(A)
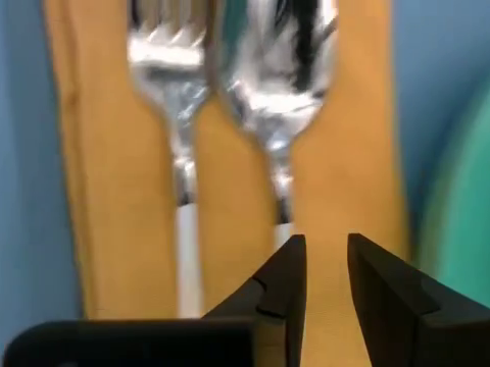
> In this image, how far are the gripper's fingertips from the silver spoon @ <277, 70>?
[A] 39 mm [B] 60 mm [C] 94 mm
[B] 60 mm
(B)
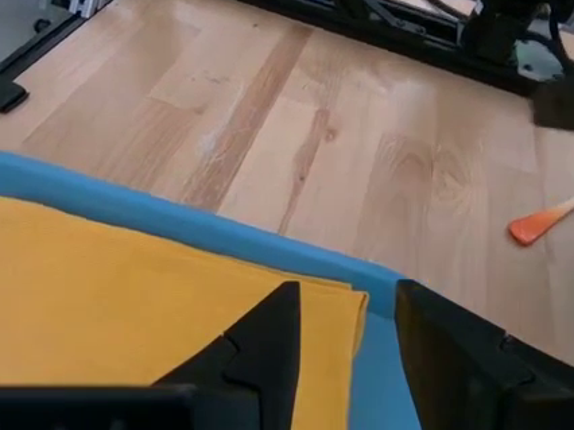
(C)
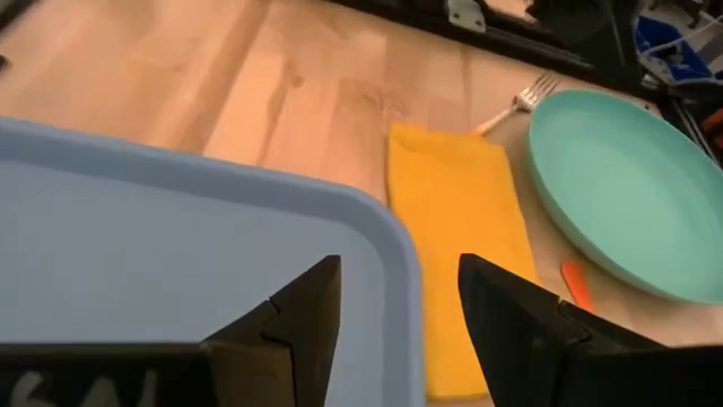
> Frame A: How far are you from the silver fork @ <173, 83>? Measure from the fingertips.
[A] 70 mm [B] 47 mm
[A] 70 mm
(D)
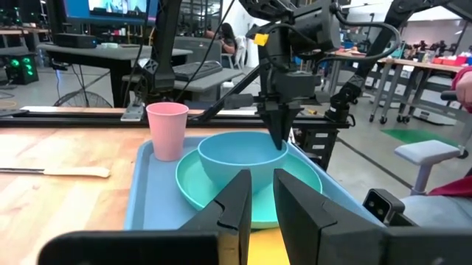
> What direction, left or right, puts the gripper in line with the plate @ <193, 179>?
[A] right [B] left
[B] left
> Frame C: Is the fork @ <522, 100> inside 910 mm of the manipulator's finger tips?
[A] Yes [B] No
[A] Yes
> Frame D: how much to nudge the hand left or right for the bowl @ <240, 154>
Left 7 mm.
